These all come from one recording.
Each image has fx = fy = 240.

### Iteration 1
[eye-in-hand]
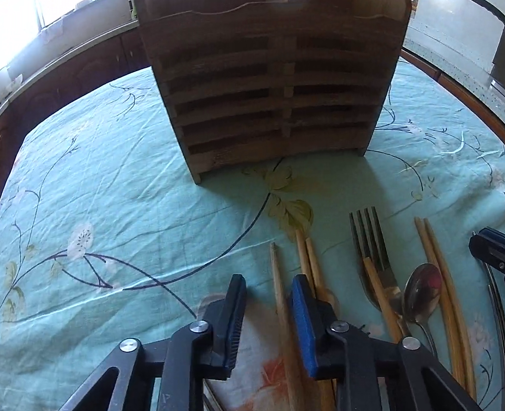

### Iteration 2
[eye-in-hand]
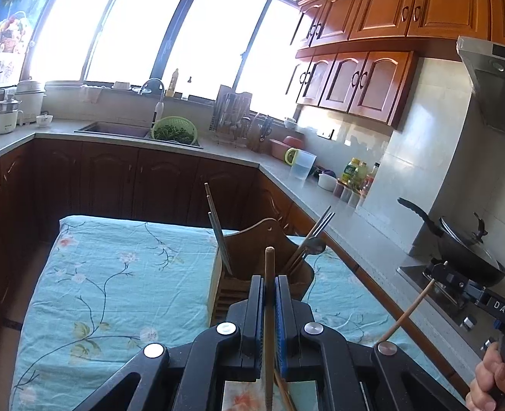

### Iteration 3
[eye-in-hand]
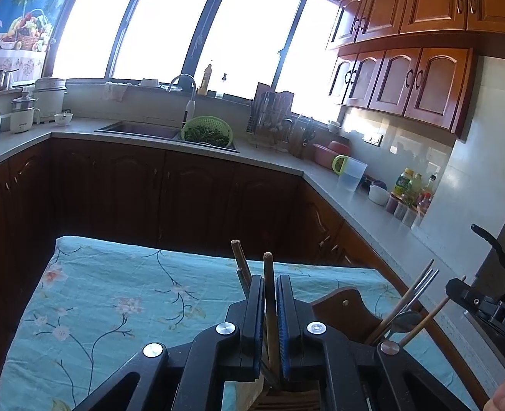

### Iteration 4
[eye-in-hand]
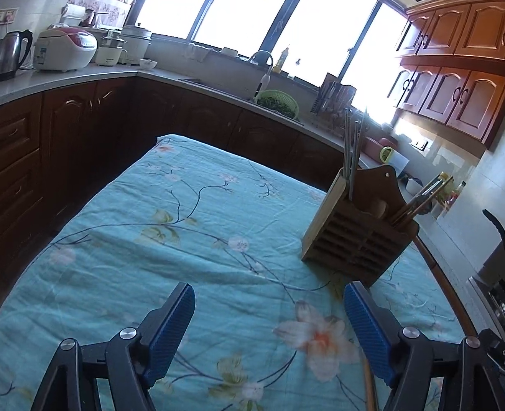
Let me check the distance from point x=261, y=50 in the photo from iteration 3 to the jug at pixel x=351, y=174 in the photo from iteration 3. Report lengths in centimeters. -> 120.5 cm
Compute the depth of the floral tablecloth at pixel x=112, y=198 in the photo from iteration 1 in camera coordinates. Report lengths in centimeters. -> 15.5 cm
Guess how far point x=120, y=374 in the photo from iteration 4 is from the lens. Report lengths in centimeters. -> 4.9 cm
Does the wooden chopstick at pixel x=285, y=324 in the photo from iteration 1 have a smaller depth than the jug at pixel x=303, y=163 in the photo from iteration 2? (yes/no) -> Yes
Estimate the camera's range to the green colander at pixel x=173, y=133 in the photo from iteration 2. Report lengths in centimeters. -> 144.9 cm
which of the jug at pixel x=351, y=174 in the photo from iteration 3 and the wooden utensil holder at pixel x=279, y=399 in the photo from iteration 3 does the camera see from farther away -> The jug
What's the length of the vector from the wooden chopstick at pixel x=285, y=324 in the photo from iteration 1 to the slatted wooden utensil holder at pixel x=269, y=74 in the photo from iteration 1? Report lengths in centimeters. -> 11.4 cm
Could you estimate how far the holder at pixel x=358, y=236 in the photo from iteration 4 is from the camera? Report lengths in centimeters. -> 32.6 cm
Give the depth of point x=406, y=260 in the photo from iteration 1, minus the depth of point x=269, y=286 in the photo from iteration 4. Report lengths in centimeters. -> -17.7 cm
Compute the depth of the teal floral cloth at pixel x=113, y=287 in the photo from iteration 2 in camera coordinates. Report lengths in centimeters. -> 36.3 cm
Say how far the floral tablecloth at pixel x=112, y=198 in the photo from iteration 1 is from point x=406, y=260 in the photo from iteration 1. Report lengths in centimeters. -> 20.2 cm
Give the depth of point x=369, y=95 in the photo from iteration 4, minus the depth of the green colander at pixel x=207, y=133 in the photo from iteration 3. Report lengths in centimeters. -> 43.1 cm
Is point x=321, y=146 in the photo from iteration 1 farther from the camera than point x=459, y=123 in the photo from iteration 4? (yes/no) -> No
